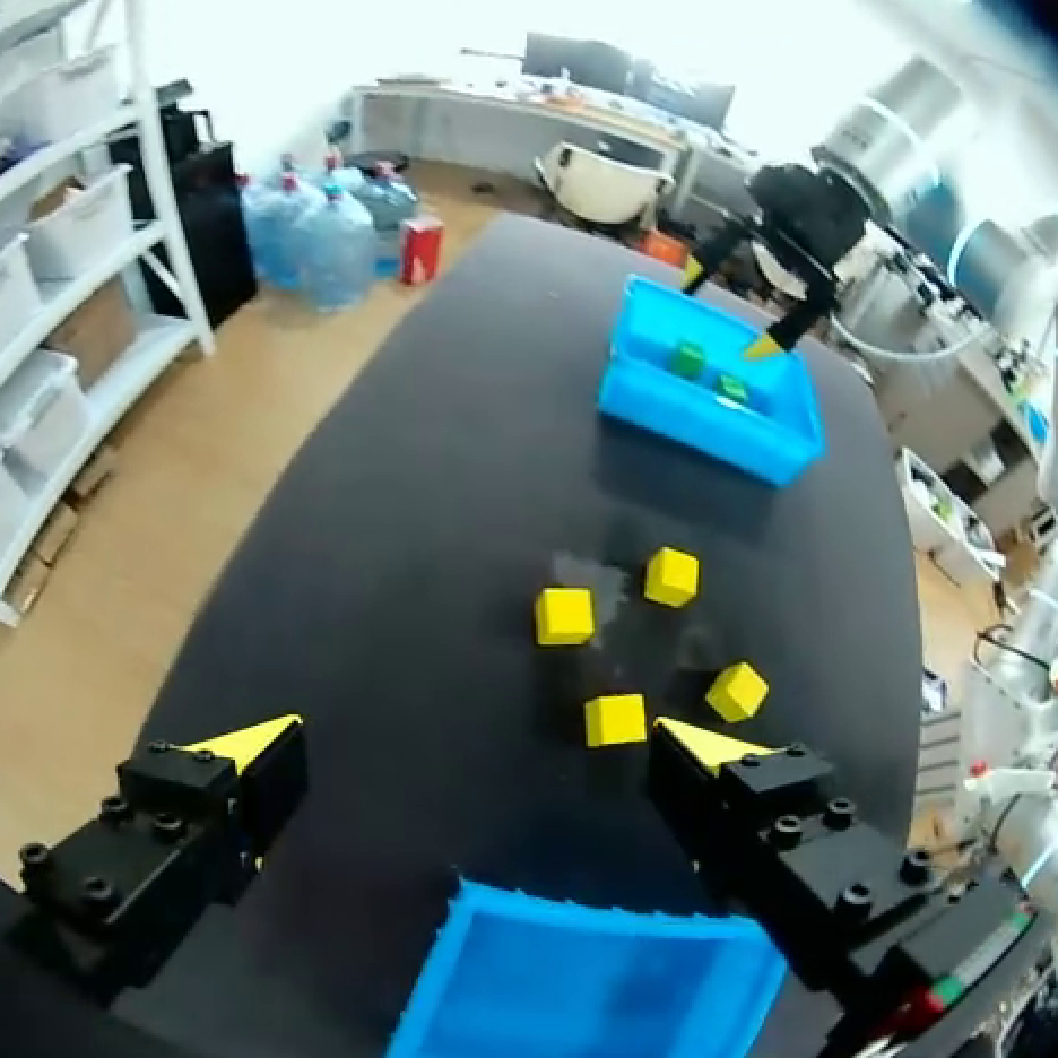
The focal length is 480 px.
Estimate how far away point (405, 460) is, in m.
0.378
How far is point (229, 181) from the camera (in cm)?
106.6
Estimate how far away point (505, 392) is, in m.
0.427
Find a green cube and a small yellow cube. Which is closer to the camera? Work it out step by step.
Green cube: at (688, 362), depth ≈ 44.9 cm
Small yellow cube: at (561, 609), depth ≈ 30.5 cm
Depths: 30.5 < 44.9
Closer: small yellow cube
